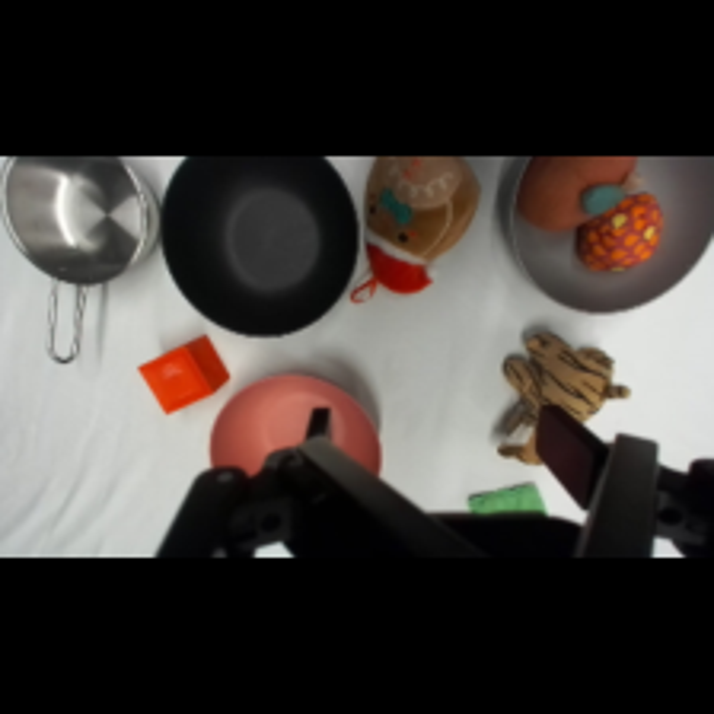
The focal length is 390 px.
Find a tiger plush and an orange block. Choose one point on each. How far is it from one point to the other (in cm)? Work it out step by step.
Tiger plush: pixel (562, 384), depth ≈ 36.2 cm
Orange block: pixel (183, 371), depth ≈ 38.3 cm
Difference in the image plane ≈ 36.6 cm
Depth difference = 38.3 − 36.2 = 2.1 cm
Straight-line distance = √(difference in the image plane² + depth difference²) = √(36.6² + 2.1²) = 36.7 cm
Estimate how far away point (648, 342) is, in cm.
41.5
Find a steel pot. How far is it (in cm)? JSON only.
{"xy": [71, 208], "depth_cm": 38.6}
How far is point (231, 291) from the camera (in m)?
0.397
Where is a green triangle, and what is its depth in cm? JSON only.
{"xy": [511, 498], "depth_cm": 45.2}
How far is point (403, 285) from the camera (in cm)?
35.9
